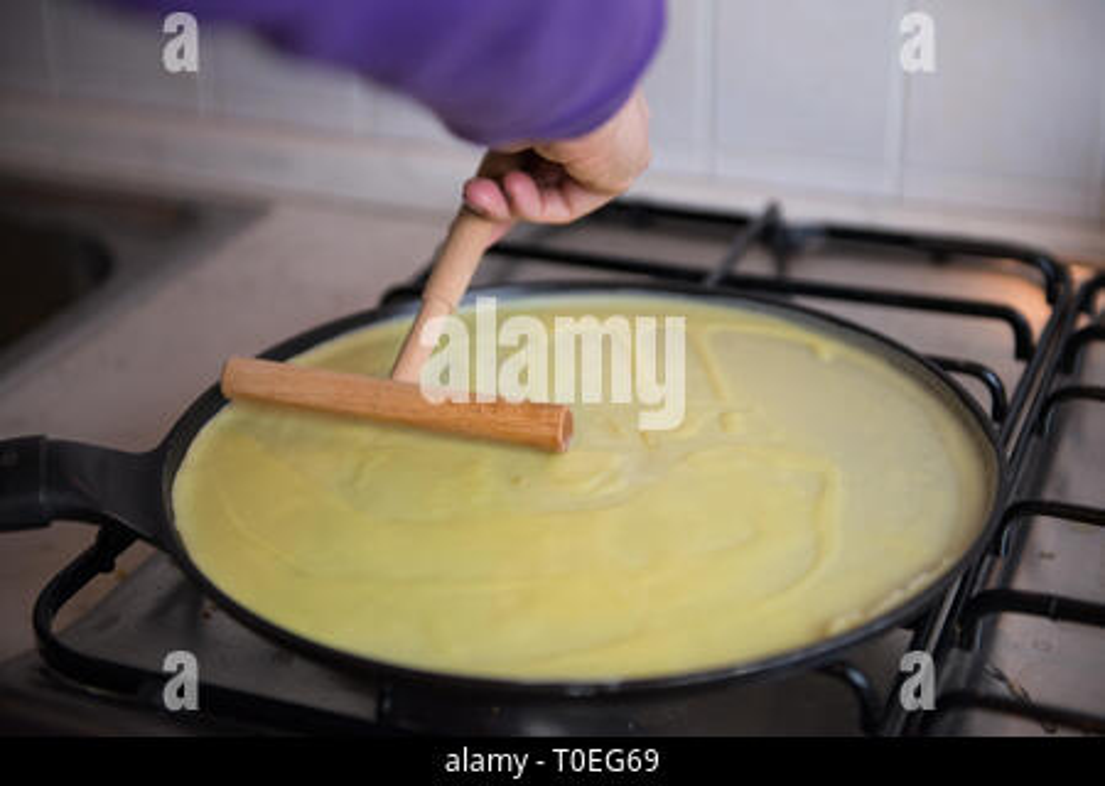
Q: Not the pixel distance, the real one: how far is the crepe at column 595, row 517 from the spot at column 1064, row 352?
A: 245 mm
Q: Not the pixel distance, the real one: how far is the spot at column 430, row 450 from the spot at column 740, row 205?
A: 329 mm
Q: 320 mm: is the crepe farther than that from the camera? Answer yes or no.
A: yes
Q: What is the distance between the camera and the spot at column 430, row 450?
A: 796 mm
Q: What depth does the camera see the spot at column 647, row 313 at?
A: 892 mm
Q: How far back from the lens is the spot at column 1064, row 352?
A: 886 mm
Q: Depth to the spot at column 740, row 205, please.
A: 1071 mm
